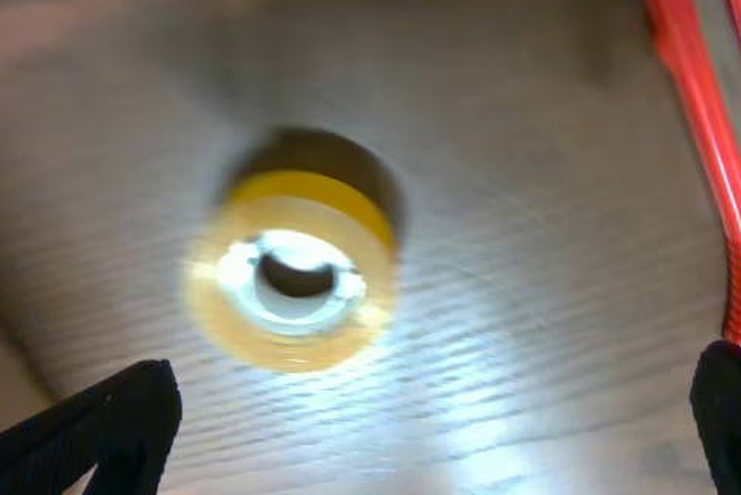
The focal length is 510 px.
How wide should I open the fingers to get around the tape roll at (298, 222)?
From the image, the width of the tape roll at (298, 222) is estimated at 54 millimeters.
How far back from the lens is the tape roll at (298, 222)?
Along the camera's viewing axis, the tape roll at (298, 222) is 127 millimeters out.
